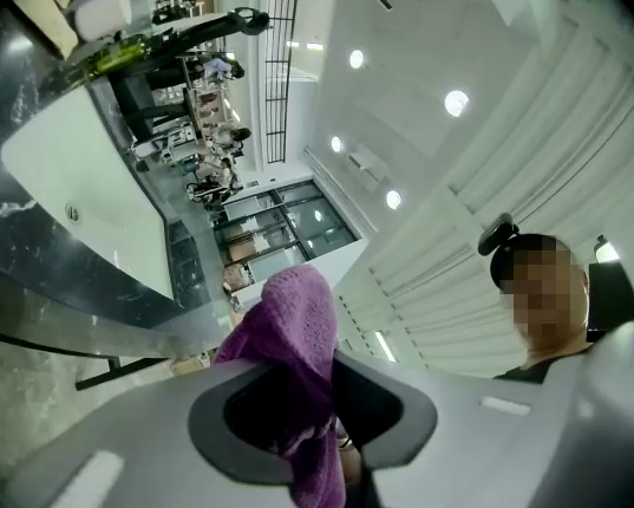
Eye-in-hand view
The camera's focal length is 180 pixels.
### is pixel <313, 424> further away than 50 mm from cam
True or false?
true

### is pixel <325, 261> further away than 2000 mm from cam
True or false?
true

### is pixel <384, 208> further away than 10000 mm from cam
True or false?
false

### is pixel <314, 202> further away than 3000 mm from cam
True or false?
true

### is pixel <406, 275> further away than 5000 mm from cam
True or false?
false

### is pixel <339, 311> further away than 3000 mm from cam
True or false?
true

